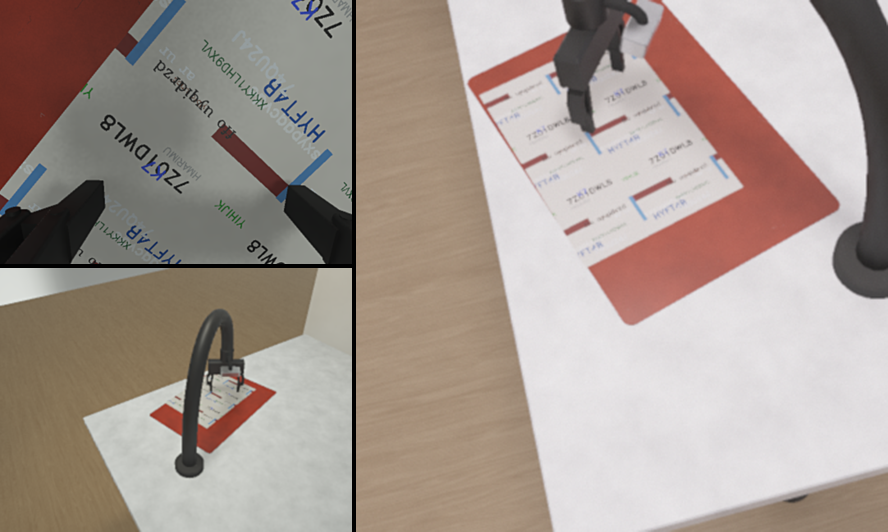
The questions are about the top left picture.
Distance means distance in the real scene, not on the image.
spatial distance the spot at (237,110) to the spot at (236,42)	3 centimeters
the spot at (320,115) range from camera	12 centimeters
camera depth of the spot at (199,217)	13 centimeters
